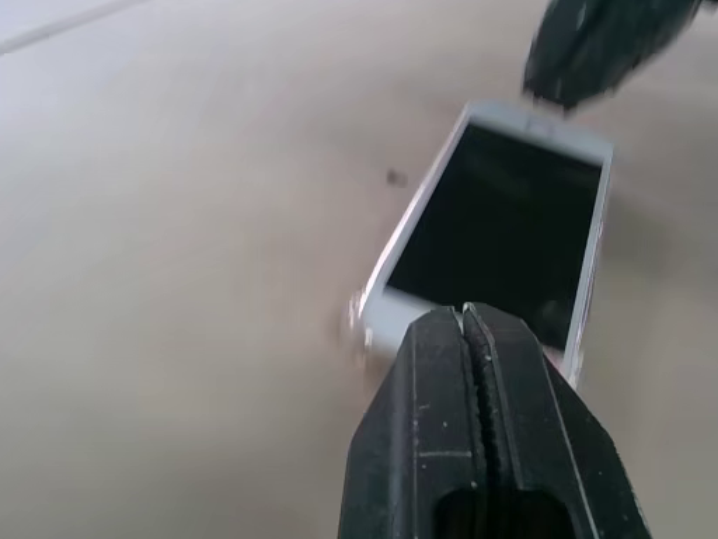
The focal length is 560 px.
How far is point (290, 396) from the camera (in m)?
0.127
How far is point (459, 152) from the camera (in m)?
0.192
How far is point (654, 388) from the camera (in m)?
0.146
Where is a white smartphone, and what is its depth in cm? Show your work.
Position in the image: (537, 174)
Edges: (401, 221), (597, 251)
Size in pixels = sqrt((597 - 401)^2 + (251 - 221)^2) = 198 px
True size ≈ 6.0 cm
Depth = focal length * true size / size in pixels = 560 * 6.0 / 198 = 17.0 cm
